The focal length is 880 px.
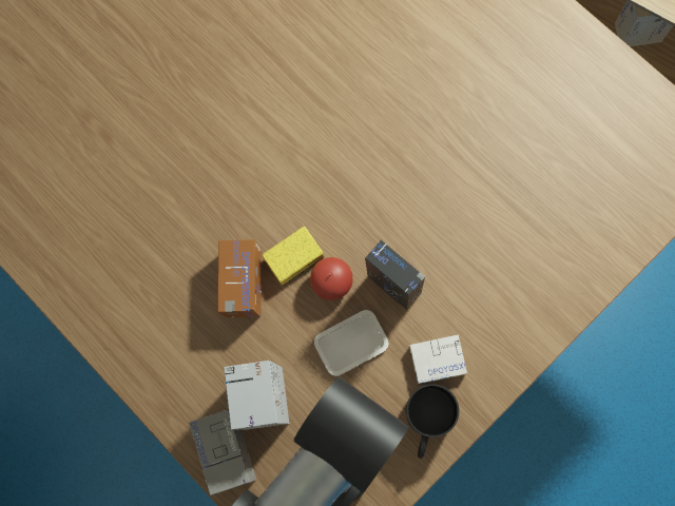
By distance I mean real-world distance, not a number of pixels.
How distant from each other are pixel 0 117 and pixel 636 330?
1.707 meters

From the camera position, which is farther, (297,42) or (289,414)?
(297,42)

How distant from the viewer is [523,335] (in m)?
1.496

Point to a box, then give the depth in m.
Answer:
(438, 359), 1.469 m

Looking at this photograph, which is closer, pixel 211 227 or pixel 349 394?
pixel 349 394

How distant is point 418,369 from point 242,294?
32.0cm

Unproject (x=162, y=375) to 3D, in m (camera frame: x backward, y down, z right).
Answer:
(-1.519, 0.213, -0.302)

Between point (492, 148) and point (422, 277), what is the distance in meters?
0.342

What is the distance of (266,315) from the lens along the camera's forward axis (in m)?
1.529

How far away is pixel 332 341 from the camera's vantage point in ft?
4.955

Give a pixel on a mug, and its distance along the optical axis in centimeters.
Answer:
(431, 412), 147.6 centimeters

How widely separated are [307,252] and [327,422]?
62.5 centimetres

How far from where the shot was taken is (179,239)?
1.564 meters

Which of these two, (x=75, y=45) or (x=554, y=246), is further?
(x=75, y=45)

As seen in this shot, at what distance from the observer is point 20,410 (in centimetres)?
246.5

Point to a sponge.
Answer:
(293, 255)

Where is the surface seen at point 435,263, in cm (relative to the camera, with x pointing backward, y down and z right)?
(-152.9, 1.7, 17.0)

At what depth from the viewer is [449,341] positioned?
147.4cm

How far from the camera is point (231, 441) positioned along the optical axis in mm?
1417

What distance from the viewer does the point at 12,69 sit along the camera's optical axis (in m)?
1.648
